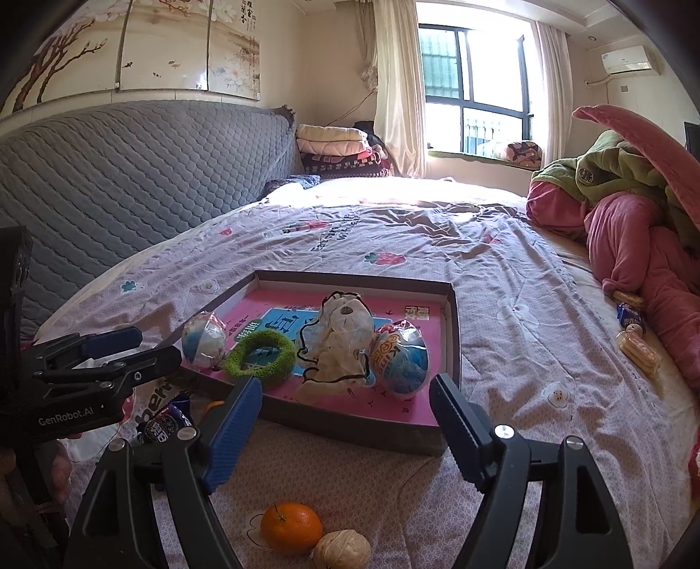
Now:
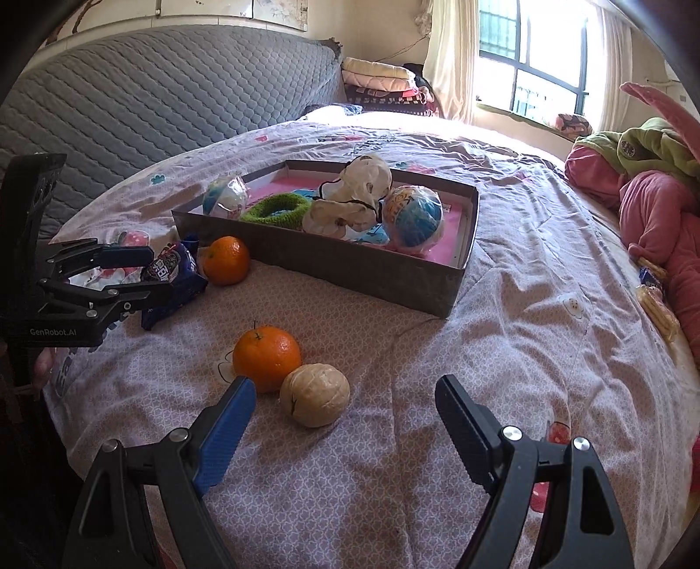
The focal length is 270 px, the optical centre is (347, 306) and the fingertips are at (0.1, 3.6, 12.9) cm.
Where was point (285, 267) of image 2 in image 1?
[281, 424]
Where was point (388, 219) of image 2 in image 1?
[376, 369]
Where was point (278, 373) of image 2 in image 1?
[307, 544]
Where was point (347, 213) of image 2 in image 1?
[338, 391]
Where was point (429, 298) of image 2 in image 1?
[425, 447]
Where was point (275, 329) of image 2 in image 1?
[294, 506]
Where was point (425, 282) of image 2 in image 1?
[420, 439]
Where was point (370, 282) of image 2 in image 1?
[368, 439]
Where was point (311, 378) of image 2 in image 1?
[339, 550]
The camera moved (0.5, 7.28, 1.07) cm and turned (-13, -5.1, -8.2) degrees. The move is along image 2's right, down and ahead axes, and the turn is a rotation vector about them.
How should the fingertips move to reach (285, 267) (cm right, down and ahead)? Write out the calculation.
Same point in image 1: (281, 424)
Lens distortion: too large to triangulate
Depth by eye ≈ 21.1 cm
Right of the camera ≈ -5.0 cm
Down from the camera ≈ -3.1 cm
Offset = (right, down, depth) − fingertips = (-5.0, -3.1, 21.1) − (0.1, 3.6, 12.9) = (-5.1, -6.7, 8.2) cm
Between the fingers? no
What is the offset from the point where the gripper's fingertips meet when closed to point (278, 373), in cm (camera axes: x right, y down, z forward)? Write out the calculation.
Same point in image 1: (307, 544)
Lens distortion: too large to triangulate
Depth by eye ≈ 12.9 cm
Right of the camera = (x − centre x) × depth / focal length = (278 − 347) × 12.9 / 270 = -3.3 cm
Down from the camera = (y − centre y) × depth / focal length = (373 − 306) × 12.9 / 270 = 3.2 cm
Offset = (right, down, depth) − fingertips = (-3.3, 3.2, 12.9) − (0.1, 3.6, 12.9) = (-3.4, -0.4, 0.0) cm
Between the fingers? maybe
